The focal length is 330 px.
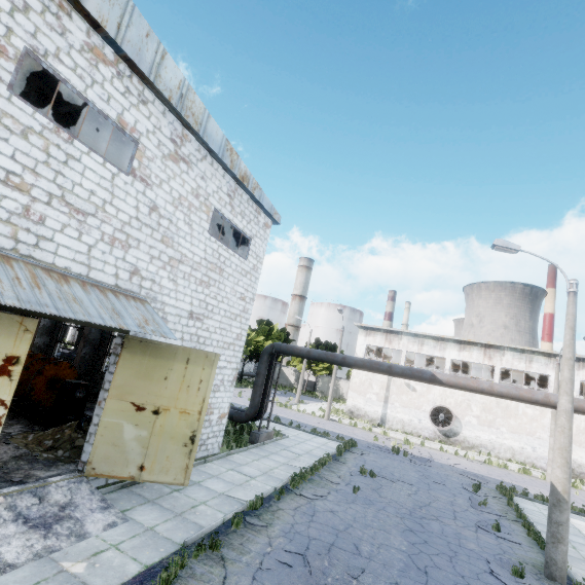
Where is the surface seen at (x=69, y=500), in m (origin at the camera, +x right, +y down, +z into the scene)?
(-5.27, 4.90, 7.50)

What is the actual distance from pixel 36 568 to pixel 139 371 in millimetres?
4500

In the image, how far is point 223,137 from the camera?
12.0m

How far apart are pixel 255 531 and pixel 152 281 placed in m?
7.58

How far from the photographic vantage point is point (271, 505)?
10.1 meters

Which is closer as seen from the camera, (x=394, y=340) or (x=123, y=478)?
(x=123, y=478)

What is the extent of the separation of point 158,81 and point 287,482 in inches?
544

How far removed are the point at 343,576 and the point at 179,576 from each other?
3.62 meters

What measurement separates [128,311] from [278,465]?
388 inches

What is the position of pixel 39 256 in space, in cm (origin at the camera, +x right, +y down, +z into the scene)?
(-556, -78, 720)

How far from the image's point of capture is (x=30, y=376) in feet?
44.0

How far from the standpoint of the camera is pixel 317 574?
7040 millimetres

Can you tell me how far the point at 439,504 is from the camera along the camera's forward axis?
44.3 feet

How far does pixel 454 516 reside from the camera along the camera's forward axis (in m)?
12.5

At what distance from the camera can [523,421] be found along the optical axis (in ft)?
92.8

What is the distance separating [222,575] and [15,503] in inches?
185

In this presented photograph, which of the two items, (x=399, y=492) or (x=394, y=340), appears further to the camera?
(x=394, y=340)

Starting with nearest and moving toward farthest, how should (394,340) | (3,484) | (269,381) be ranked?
(3,484)
(269,381)
(394,340)

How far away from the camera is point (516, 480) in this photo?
21364 millimetres

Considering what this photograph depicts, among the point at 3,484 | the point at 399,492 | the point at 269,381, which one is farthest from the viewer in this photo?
the point at 269,381

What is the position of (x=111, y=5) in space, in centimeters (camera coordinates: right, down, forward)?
(-424, -669, 792)

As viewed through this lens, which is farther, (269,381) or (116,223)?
(269,381)

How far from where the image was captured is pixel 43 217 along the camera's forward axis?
7214mm
